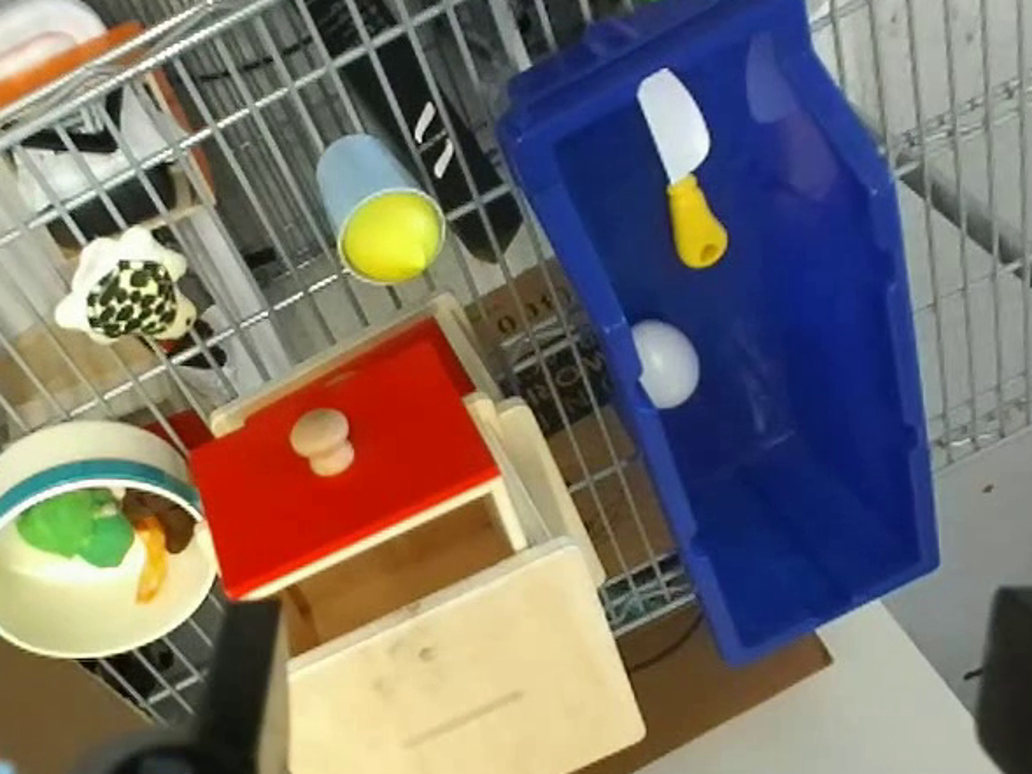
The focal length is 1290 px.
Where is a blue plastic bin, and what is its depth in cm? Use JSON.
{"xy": [801, 491], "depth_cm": 76.5}
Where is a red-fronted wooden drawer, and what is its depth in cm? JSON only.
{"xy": [370, 491], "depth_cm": 49.3}
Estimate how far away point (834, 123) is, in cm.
53.8
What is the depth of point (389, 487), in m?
0.49
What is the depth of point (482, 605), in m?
0.50
